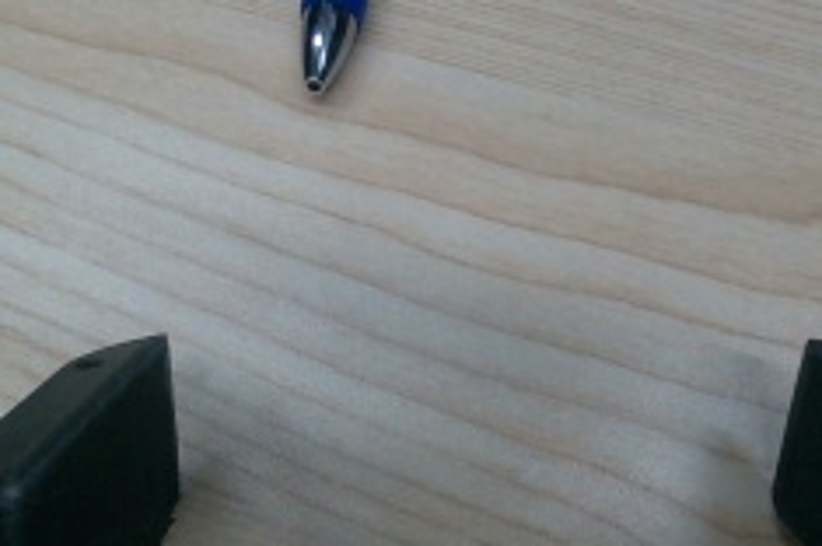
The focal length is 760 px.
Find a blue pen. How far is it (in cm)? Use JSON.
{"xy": [334, 5], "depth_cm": 13.3}
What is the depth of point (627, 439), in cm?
10.7
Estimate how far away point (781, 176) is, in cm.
12.7
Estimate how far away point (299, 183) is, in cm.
12.6
